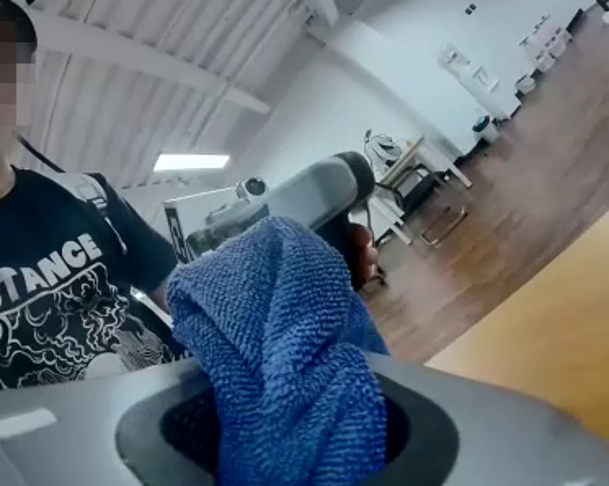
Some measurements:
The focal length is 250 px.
Which one is farther, camera-wise: the spot at (345, 95) or the spot at (500, 168)?
The spot at (345, 95).
Which one is farther, camera-wise: the spot at (278, 147) or the spot at (410, 278)?
The spot at (278, 147).
Which one is farther, camera-wise: the spot at (456, 253) or the spot at (441, 121)?
The spot at (441, 121).
How far away does the spot at (490, 131) sit from the point where this was shot, in feet?
Approx. 8.4 feet.
How far do you reckon the spot at (345, 95) is from the spot at (278, 147), in feet?
Approx. 4.2 feet.
Estimate the distance that separates the spot at (490, 131) and the spot at (410, 278). (in feet)
Approx. 7.6 feet.
